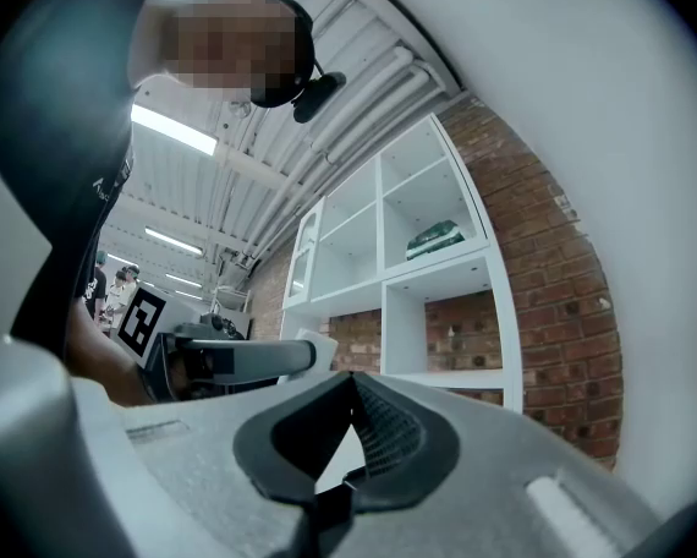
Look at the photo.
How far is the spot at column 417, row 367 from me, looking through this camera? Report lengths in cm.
Approximately 51 centimeters.

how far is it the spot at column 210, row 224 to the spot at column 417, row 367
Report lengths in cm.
The distance is about 385 centimeters.

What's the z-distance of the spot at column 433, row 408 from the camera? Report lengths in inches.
Looks like 3 inches.

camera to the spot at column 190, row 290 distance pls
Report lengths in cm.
466 centimeters, roughly.

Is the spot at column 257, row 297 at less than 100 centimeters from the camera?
No

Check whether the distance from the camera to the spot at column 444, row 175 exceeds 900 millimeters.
No

